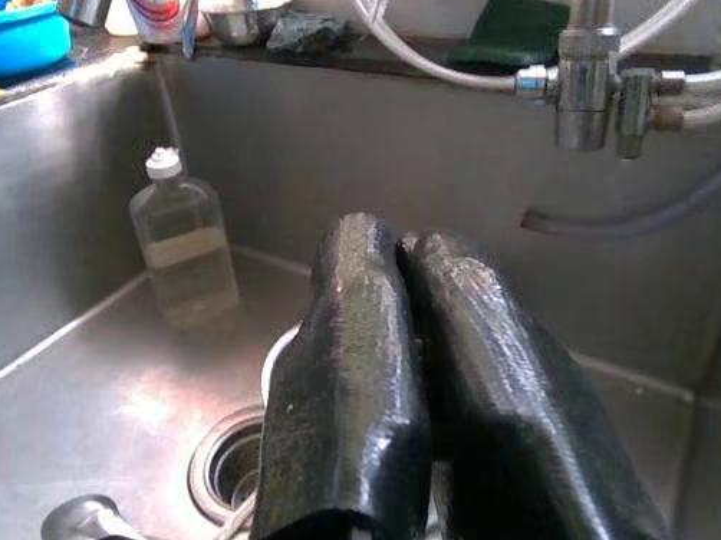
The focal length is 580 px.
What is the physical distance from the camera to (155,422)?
0.464 metres

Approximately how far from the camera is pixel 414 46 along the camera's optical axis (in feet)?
1.418

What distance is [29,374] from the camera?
50.4cm

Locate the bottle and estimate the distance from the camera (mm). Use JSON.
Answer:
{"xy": [184, 246], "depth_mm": 505}

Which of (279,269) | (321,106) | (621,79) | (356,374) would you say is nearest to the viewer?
(356,374)

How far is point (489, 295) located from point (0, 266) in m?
0.511

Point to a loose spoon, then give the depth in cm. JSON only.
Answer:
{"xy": [96, 527], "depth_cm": 38.6}

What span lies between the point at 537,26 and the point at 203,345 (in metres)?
0.386

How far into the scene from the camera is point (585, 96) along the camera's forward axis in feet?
0.808

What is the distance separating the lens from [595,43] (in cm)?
23.7

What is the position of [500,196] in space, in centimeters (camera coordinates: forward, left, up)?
(42.4, -10.3, 5.4)

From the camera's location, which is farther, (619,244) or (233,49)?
(233,49)

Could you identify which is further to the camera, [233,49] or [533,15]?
[233,49]

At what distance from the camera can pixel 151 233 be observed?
498mm

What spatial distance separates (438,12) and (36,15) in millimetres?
328

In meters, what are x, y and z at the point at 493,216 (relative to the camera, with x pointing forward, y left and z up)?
(0.435, -0.101, 0.041)

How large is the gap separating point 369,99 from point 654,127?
0.241 meters

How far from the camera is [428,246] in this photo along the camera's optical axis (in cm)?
8.3

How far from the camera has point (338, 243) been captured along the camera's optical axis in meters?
0.083
